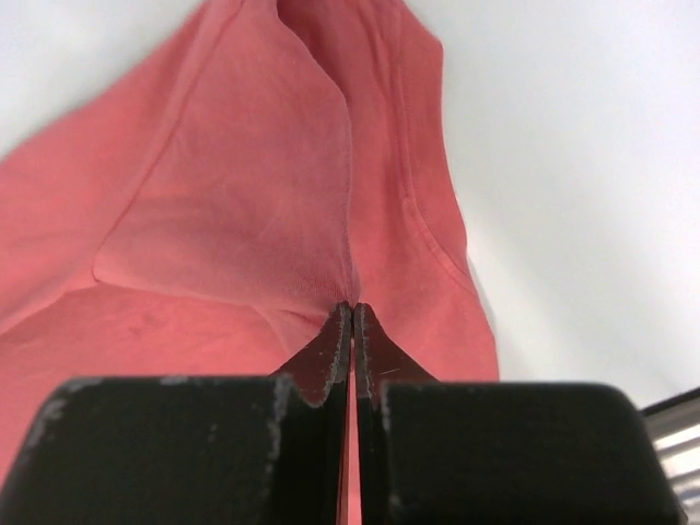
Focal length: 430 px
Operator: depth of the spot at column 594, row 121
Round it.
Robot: 24 centimeters.
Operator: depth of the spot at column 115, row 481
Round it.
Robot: 4 centimeters.
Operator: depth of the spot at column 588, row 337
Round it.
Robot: 30 centimeters.
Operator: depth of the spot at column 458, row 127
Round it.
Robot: 26 centimeters.
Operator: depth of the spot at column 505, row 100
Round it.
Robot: 24 centimeters.
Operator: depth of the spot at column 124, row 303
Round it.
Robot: 32 centimeters.
